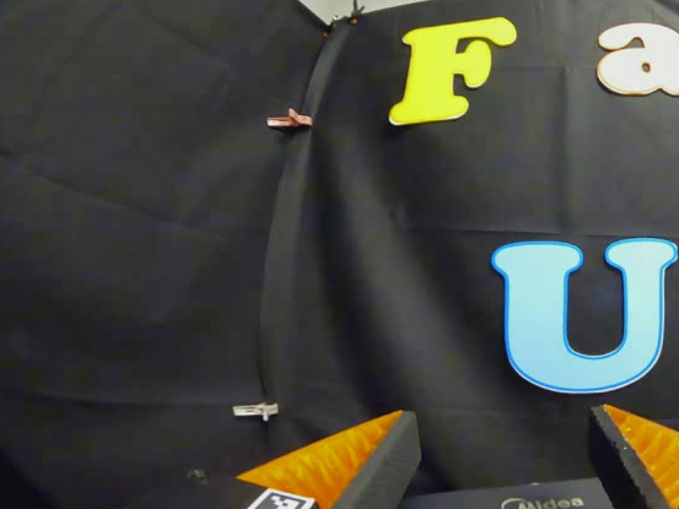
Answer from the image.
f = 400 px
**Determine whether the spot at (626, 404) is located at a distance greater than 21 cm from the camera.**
yes

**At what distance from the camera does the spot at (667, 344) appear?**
around 44.4 cm

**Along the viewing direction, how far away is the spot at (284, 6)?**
around 89.1 cm

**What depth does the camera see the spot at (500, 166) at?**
around 68.0 cm

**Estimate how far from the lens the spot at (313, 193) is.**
around 91.0 cm

